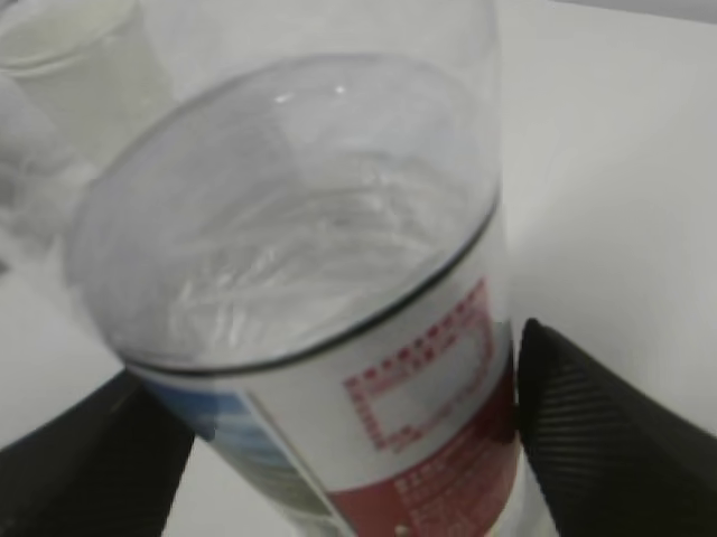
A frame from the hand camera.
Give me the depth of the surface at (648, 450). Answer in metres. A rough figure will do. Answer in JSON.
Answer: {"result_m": 0.08}
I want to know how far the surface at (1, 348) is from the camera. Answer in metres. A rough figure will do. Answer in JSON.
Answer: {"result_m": 0.24}
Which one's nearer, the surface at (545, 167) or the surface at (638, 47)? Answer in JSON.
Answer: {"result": "surface at (545, 167)"}
